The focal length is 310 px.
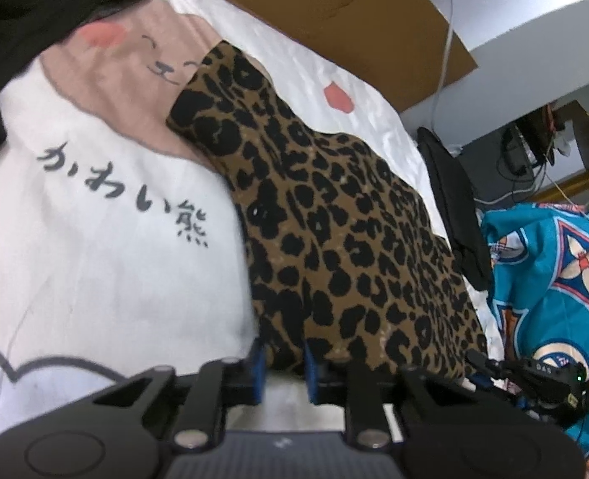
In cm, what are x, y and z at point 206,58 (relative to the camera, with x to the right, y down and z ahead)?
(-6.0, -13.0, 18.8)

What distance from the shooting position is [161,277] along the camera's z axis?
0.135 m

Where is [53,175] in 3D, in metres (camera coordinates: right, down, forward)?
(-0.112, -0.034, 0.111)

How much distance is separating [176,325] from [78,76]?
0.158 meters

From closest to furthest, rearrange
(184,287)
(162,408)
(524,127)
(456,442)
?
(456,442)
(162,408)
(184,287)
(524,127)

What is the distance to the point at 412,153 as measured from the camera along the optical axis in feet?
1.610

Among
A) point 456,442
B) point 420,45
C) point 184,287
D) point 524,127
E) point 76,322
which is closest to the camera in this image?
point 456,442

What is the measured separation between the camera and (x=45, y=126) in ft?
0.371

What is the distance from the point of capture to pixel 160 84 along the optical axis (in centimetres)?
17.9

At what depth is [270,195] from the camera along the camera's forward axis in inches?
6.89

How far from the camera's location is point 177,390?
0.082 metres

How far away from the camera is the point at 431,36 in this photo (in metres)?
0.406

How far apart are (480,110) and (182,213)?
64.8 cm

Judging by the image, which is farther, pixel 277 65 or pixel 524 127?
pixel 524 127

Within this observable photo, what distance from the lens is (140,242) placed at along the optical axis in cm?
13.4

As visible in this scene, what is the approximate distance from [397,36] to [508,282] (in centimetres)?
54.9

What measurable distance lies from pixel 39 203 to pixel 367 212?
20.7cm

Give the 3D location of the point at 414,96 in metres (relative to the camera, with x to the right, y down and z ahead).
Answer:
(0.231, -0.279, 0.523)

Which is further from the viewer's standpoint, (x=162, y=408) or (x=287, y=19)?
(x=287, y=19)

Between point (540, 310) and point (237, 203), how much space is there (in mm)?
632

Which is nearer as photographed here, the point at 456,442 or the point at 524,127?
the point at 456,442

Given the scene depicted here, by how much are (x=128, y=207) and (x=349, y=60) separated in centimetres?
48.1

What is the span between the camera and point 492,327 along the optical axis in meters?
0.530
